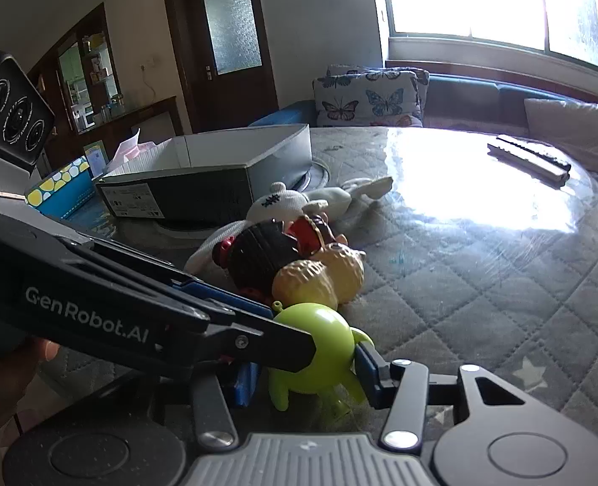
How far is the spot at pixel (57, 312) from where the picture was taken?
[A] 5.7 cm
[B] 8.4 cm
A
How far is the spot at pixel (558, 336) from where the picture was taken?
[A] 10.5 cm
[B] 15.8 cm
B
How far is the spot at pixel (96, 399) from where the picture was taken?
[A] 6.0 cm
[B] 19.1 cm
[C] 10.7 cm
A
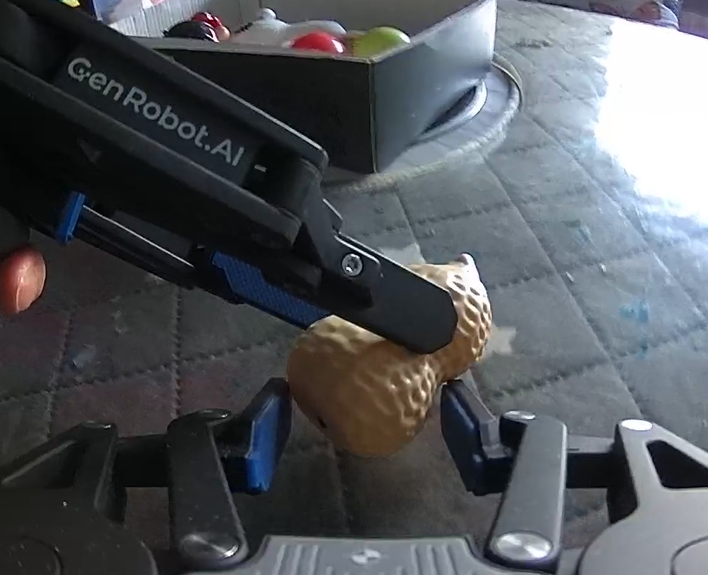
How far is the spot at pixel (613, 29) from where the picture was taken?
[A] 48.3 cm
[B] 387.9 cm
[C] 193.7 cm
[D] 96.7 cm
A
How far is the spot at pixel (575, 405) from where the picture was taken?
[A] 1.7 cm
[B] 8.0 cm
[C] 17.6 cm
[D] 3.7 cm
C
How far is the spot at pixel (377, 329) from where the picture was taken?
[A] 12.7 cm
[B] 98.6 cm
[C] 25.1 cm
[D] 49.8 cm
A
